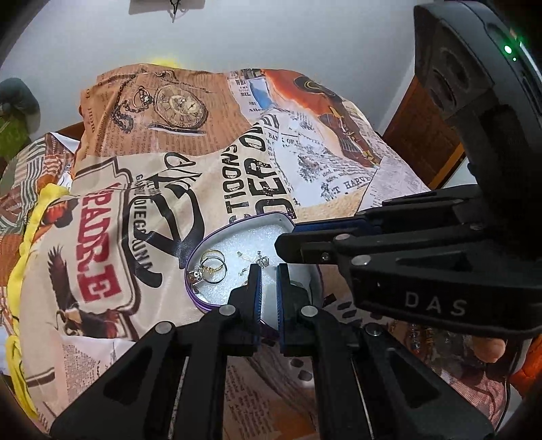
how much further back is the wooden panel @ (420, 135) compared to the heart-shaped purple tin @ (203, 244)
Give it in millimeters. 1284mm
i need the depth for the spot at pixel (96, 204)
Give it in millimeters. 154mm
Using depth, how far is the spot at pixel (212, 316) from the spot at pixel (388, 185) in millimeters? 282mm
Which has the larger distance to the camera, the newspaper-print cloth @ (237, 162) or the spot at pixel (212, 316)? the newspaper-print cloth @ (237, 162)
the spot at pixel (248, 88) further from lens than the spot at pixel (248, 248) yes
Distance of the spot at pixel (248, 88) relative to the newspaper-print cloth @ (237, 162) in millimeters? 443mm
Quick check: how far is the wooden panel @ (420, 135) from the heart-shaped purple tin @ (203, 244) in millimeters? 2055mm
